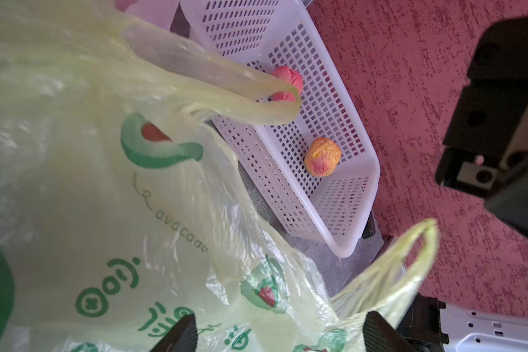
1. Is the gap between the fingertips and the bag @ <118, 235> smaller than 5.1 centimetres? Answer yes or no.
No
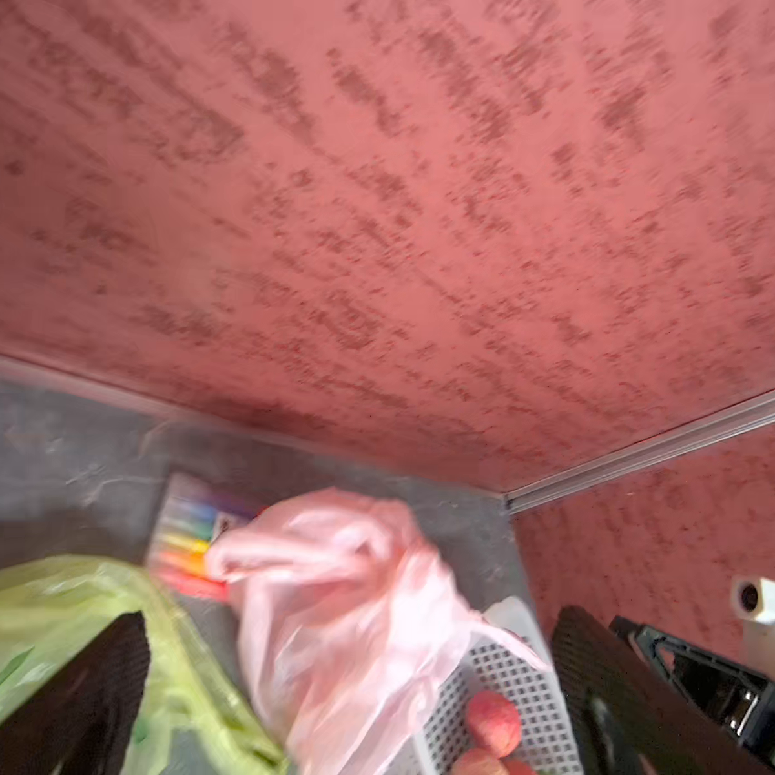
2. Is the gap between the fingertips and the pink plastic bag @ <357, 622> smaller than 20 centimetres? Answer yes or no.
No
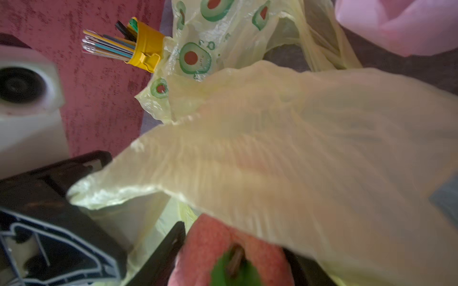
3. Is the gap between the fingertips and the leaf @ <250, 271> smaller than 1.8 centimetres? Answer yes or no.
No
